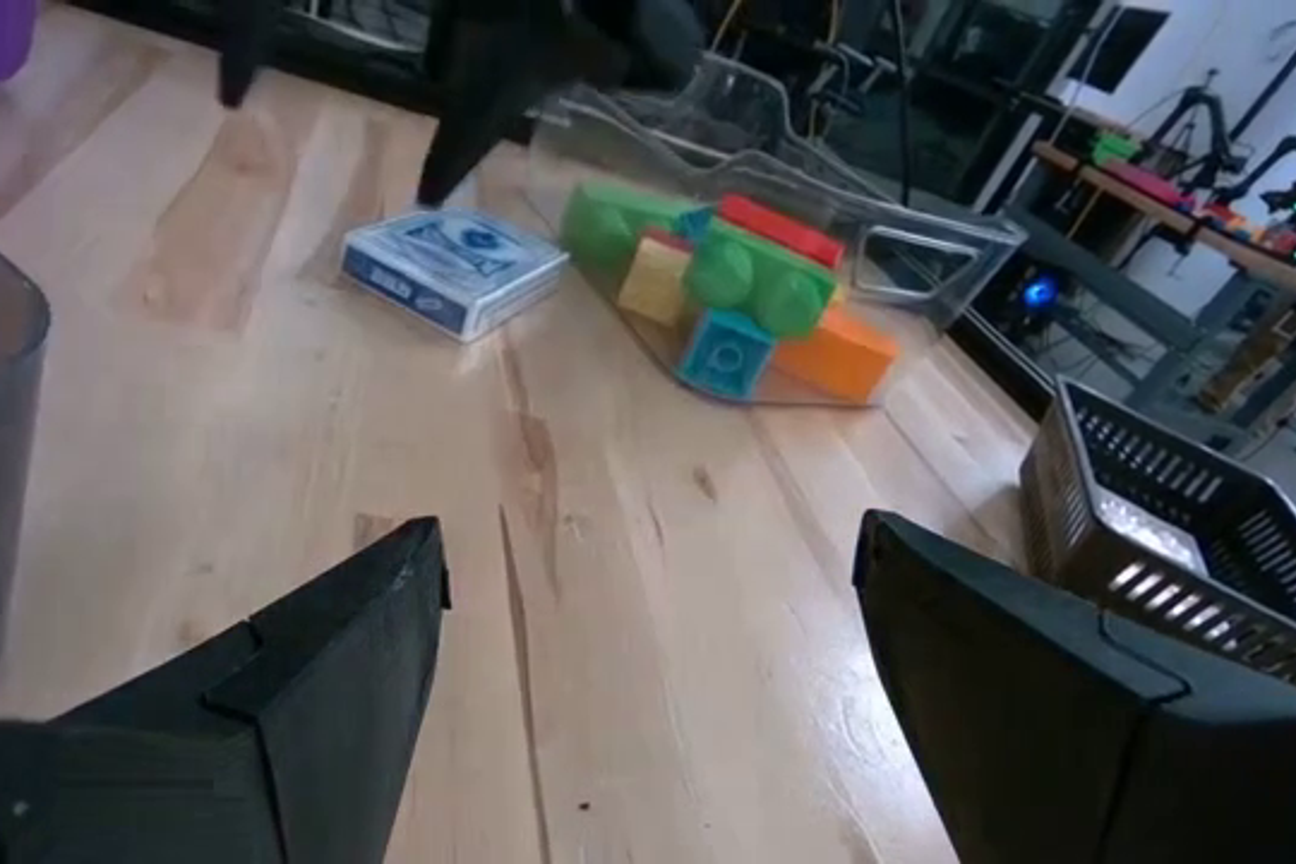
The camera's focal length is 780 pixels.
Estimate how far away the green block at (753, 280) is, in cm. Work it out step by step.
Actual size ≈ 6.2 cm
Opposite edges: (694, 254), (821, 311)
Size in the image = √((821 − 694)² + (311 − 254)²) = 139 px
Depth = focal length × actual size / size in the image = 780 × 6.2 / 139 = 34.8 cm
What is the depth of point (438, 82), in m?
0.54
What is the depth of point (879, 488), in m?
0.35
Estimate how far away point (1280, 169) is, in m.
2.97
